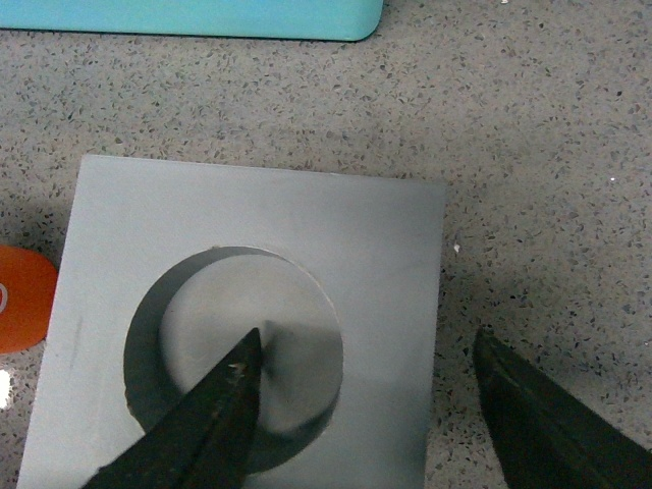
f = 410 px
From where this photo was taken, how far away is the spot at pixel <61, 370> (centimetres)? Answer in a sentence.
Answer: The spot at pixel <61, 370> appears at a camera distance of 9.5 centimetres.
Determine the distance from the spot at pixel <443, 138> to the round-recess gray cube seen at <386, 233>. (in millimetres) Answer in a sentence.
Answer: A string stretched from the spot at pixel <443, 138> to the round-recess gray cube seen at <386, 233> would measure 104 millimetres.
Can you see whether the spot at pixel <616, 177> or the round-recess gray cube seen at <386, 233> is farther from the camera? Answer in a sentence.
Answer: As for the spot at pixel <616, 177> and the round-recess gray cube seen at <386, 233>, the farther away is the spot at pixel <616, 177>.
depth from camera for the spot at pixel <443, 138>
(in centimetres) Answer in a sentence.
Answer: The depth of the spot at pixel <443, 138> is 17.8 centimetres.
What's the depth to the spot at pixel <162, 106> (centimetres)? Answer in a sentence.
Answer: Along the camera's viewing axis, the spot at pixel <162, 106> is 18.8 centimetres out.
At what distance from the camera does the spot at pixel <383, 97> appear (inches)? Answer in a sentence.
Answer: The spot at pixel <383, 97> has a depth from the camera of 7.2 inches.
